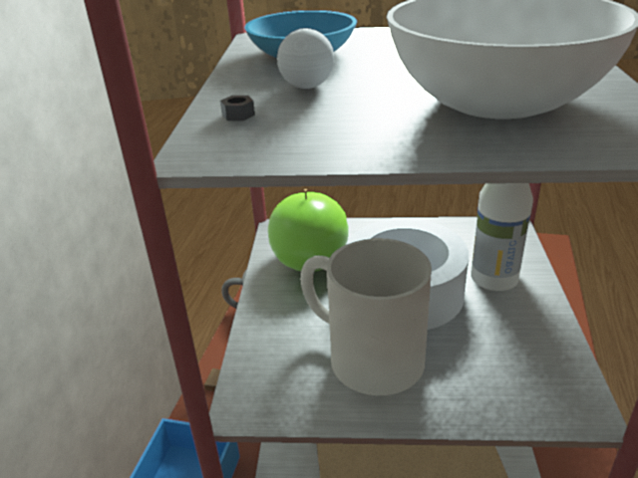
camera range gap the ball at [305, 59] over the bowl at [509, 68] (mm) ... 89
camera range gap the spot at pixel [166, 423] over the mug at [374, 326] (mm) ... 245
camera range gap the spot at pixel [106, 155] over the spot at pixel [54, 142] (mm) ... 142
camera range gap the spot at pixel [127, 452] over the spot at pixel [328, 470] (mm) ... 638
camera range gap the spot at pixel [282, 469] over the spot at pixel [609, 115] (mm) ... 288
